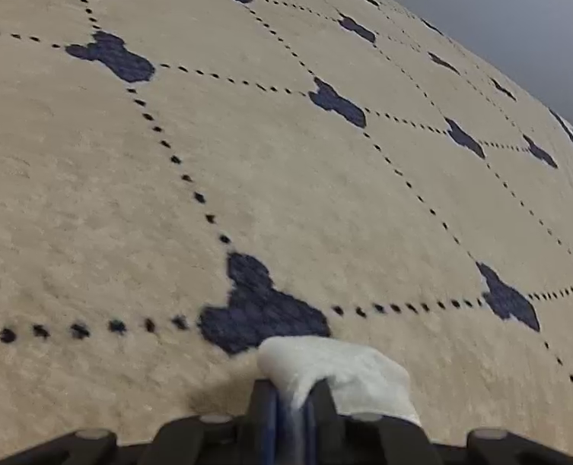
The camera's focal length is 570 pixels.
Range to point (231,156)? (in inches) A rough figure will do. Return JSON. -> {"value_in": 13}
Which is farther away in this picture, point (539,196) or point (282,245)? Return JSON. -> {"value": "point (539,196)"}
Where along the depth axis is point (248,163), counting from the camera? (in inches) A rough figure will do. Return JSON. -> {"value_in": 13}
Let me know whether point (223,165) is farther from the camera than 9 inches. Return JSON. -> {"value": true}
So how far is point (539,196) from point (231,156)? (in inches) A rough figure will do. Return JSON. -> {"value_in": 17}
